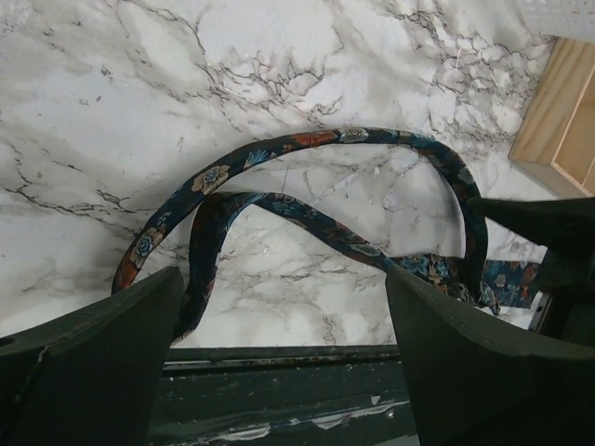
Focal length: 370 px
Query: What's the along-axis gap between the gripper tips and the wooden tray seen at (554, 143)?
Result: 25.0 centimetres
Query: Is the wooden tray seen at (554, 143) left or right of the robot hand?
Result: right
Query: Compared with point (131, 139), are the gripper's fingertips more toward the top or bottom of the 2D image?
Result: bottom
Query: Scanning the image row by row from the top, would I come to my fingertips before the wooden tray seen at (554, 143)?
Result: no
